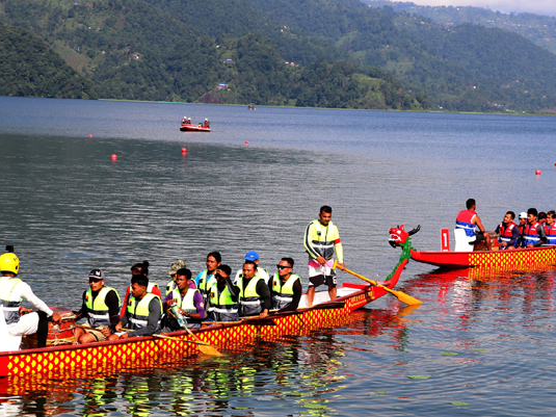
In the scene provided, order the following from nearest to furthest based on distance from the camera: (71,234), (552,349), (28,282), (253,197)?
(552,349) < (28,282) < (71,234) < (253,197)

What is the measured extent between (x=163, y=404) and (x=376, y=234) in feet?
71.9

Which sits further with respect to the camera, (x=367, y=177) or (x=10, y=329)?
(x=367, y=177)

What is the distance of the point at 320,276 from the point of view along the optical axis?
21.6 meters

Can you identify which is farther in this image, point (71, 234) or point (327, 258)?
point (71, 234)

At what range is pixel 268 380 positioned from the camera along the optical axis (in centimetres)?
1745

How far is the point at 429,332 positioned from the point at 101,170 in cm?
4389

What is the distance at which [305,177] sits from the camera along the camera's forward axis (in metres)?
60.8

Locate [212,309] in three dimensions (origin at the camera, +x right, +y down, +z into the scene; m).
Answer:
(-1.64, 2.54, 19.51)

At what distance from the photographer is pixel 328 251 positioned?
846 inches

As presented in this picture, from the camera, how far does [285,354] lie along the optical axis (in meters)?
19.3

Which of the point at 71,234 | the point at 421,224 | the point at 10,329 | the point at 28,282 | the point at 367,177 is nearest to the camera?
the point at 10,329

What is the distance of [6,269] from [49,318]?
2.29 m

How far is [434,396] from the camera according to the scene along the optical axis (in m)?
16.6

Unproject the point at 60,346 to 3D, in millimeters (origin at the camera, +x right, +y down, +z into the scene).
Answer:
(-4673, 2983, 16930)

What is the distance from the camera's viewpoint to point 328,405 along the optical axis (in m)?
16.1

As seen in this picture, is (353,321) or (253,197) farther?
(253,197)

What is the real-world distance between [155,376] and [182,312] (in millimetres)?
1762

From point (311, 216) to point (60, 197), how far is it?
582 inches

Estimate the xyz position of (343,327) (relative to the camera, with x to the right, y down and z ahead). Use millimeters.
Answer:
(1866, 3377, 21798)

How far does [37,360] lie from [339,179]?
44.7 m

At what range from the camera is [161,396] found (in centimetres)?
1630

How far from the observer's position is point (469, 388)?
17.1m
